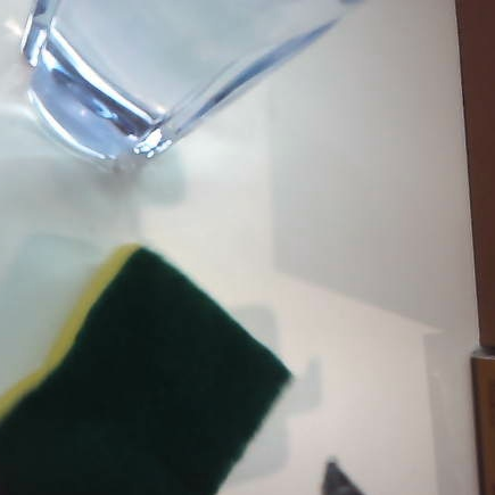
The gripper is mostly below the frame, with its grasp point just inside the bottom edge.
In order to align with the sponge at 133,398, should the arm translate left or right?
I'd say left.

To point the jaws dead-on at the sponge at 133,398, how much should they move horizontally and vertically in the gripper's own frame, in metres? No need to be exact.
You'd move 0.02 m to the left and 0.04 m down.

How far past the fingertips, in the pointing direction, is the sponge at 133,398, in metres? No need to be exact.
The sponge at 133,398: 0.07 m.

